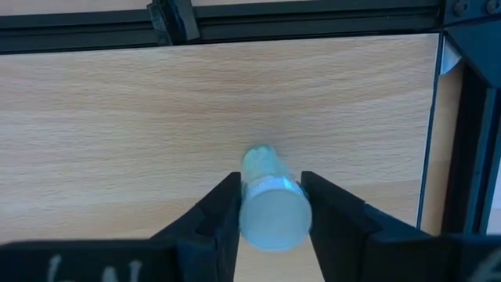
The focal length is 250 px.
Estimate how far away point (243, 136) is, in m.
0.140
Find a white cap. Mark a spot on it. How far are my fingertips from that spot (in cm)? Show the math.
Where the fingertips would meet: pixel (275, 183), depth ~ 10.9 cm
White cap: pixel (275, 211), depth ~ 8.8 cm
Ahead = object depth - fingertip depth = 8.8 - 10.9 = -2.1 cm
Right of the fingertips ~ -0.2 cm
Down from the fingertips ~ 0.6 cm
Total distance = sqrt(ahead**2 + right**2 + down**2) = sqrt((-2.1)**2 + (-0.2)**2 + 0.6**2) = 2.2 cm
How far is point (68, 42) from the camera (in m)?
0.145
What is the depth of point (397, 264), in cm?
4.9
